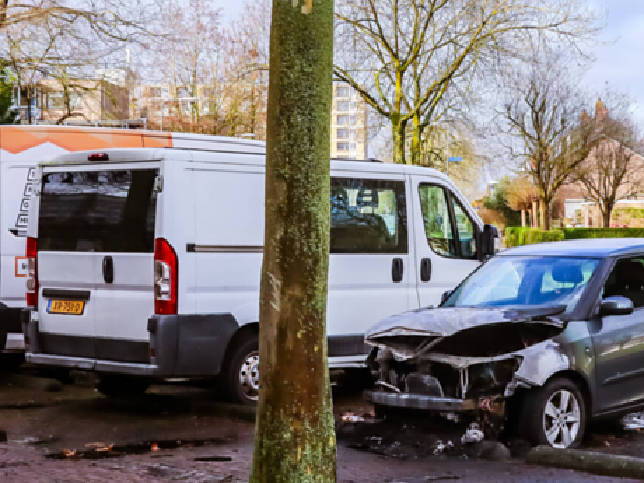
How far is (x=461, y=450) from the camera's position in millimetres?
8703

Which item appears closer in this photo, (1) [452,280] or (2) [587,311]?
(2) [587,311]

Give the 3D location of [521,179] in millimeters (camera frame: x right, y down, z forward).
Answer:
(11551, -3569, 67104)

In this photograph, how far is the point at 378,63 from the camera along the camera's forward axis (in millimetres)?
34457

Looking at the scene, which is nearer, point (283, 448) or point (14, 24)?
point (283, 448)

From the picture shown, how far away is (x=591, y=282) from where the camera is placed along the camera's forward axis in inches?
362

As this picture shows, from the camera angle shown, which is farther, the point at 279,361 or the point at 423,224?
the point at 423,224

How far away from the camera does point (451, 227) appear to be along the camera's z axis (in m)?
12.5

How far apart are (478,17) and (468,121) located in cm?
312

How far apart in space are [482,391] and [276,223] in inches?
135

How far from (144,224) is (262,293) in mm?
4893

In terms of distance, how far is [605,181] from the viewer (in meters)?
65.9

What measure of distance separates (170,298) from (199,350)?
53cm

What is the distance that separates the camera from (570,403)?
8688 mm

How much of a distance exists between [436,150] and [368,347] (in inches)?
1042

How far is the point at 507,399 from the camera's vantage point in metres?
8.48

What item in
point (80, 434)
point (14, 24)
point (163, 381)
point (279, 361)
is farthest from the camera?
point (14, 24)

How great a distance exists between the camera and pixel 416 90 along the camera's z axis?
34.2 metres

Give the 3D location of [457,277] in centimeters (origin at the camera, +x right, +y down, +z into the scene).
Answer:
(144, 39, 1242)

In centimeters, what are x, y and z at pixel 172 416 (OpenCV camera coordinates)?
(-130, 154, 1057)

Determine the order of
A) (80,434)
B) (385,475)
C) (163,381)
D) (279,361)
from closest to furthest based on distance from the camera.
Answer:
(279,361) < (385,475) < (80,434) < (163,381)

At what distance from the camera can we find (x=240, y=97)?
42391 mm

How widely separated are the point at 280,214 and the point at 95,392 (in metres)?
7.18
